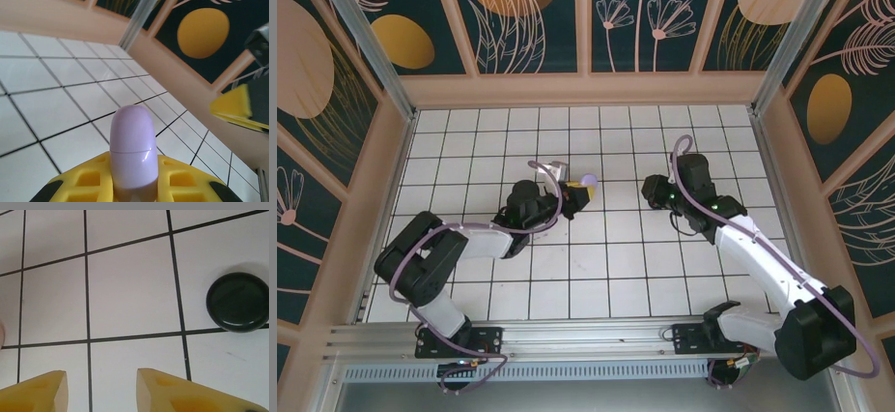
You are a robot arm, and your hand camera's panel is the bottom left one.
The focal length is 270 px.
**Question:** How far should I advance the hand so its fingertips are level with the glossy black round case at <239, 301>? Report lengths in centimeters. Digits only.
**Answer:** 12

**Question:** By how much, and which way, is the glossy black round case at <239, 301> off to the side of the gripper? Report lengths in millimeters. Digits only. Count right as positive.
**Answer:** 111

